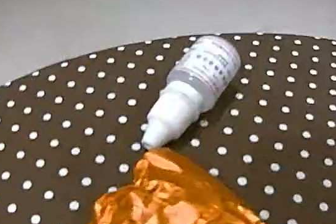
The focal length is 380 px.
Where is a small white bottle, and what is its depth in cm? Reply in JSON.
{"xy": [195, 88], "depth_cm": 16.8}
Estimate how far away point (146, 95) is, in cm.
18.5
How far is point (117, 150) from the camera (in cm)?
16.5
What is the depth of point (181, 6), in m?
1.603
